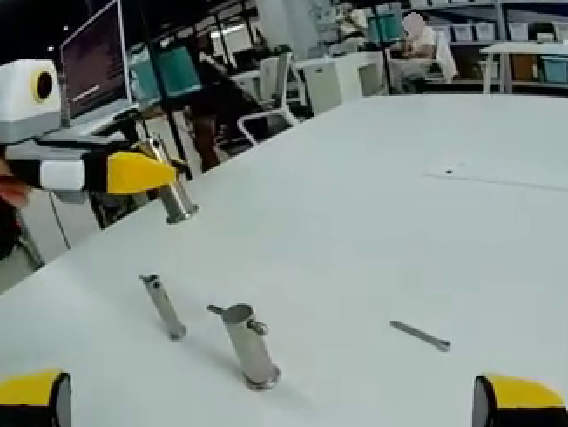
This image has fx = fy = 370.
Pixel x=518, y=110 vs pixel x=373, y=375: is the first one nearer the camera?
No
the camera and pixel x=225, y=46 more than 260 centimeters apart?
Yes
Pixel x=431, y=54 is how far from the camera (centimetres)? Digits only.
365
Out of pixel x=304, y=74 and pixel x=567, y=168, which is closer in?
pixel x=567, y=168
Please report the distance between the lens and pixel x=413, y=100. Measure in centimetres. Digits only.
97
